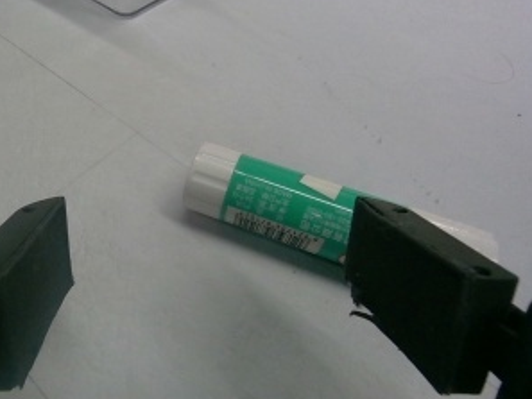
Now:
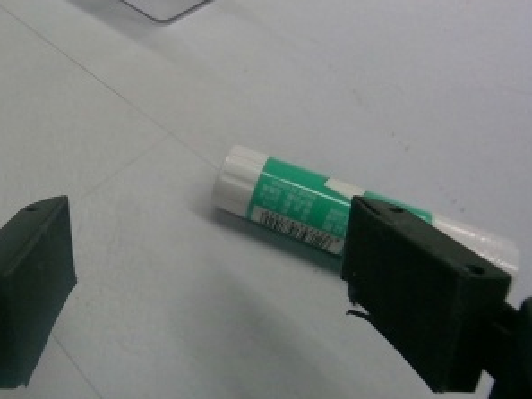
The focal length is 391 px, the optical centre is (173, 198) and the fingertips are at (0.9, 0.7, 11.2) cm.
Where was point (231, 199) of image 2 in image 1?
[204, 200]
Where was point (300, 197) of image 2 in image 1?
[275, 196]
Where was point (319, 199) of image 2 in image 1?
[295, 197]
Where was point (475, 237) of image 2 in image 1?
[455, 230]
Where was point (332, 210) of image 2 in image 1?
[309, 208]
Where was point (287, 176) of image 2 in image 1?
[261, 174]
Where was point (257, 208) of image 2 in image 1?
[230, 209]
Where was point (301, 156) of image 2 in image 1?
[274, 152]
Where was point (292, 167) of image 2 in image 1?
[266, 164]
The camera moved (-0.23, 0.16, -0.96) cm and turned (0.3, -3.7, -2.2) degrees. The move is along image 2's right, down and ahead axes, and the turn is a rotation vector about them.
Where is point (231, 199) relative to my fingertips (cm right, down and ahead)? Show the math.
Match in image 1: (204, 200)
Lens distortion: small
Corrected for the turn = (204, 200) rotated by (-0.3, 3.7, 2.2) degrees = (229, 204)
Parallax in y = 204 - 199 = 5 px, too small to triangulate
Depth ≈ 14.5 cm
Right of the camera = (x - centre x) × depth / focal length = (231 - 173) × 14.5 / 391 = 2.2 cm
Down from the camera = (y - centre y) × depth / focal length = (199 - 198) × 14.5 / 391 = 0.0 cm
Offset = (right, down, depth) - fingertips = (2.2, 0.0, 14.5) - (0.9, 0.7, 11.2) = (1.3, -0.7, 3.3) cm
Between the fingers? no
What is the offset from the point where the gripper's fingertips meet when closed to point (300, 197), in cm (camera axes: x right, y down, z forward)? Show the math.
Match in image 1: (275, 196)
Lens distortion: small
Corrected for the turn = (275, 196) rotated by (-0.3, 3.7, 2.2) degrees = (302, 203)
Parallax in y = 203 - 197 = 6 px, too small to triangulate
Depth ≈ 13.6 cm
Right of the camera = (x - centre x) × depth / focal length = (300 - 173) × 13.6 / 391 = 4.4 cm
Down from the camera = (y - centre y) × depth / focal length = (197 - 198) × 13.6 / 391 = 0.0 cm
Offset = (right, down, depth) - fingertips = (4.4, 0.0, 13.6) - (0.9, 0.7, 11.2) = (3.5, -0.7, 2.4) cm
Between the fingers? no
